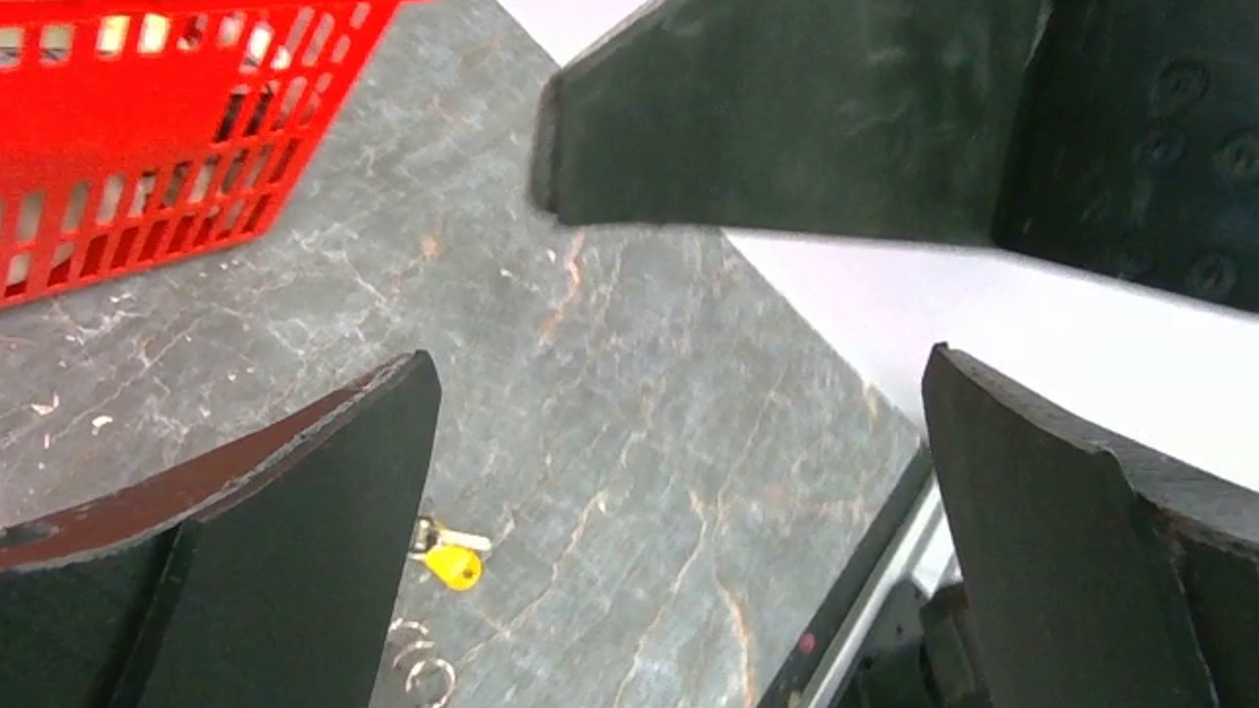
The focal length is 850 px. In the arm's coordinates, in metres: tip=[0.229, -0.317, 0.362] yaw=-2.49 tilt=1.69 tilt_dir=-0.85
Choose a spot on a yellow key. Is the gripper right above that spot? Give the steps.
Yellow key: at (450, 559)
Where the gripper would land: (682, 372)
Error right in the picture: about 0.051 m, after correcting for the viewing angle (in raw pixels, the point is left of the landing spot)
Error up in the picture: about 0.139 m, after correcting for the viewing angle (in raw pixels, the point is below the landing spot)
Picture right, in the arm's axes = (cos(yaw), sin(yaw)) = (cos(-2.49), sin(-2.49)) = (-0.795, -0.606)
Picture up, in the arm's axes = (-sin(yaw), cos(yaw)) = (0.606, -0.795)
Move = error right * picture right + error up * picture up = 0.051 * (-0.795, -0.606) + 0.139 * (0.606, -0.795) = (0.044, -0.141) m
Goal = tip + move = (0.229, -0.317) + (0.044, -0.141) = (0.273, -0.458) m
Length of the move = sqrt(0.044^2 + (-0.141)^2) = 0.148 m
Lined up (within 0.02 m)? 0.148 >= 0.02, so no
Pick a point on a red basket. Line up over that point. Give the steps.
Red basket: at (69, 165)
Where the gripper would land: (682, 372)
Error right in the picture: about -0.179 m
Error up in the picture: about 0.202 m
Picture right, in the arm's axes = (cos(yaw), sin(yaw)) = (cos(-2.49), sin(-2.49)) = (-0.795, -0.606)
Picture up, in the arm's axes = (-sin(yaw), cos(yaw)) = (0.606, -0.795)
Move = error right * picture right + error up * picture up = -0.179 * (-0.795, -0.606) + 0.202 * (0.606, -0.795) = (0.265, -0.052) m
Goal = tip + move = (0.229, -0.317) + (0.265, -0.052) = (0.494, -0.369) m
Length of the move = sqrt(0.265^2 + (-0.052)^2) = 0.270 m
Already lined up (within 0.02 m)? 0.270 >= 0.02, so no
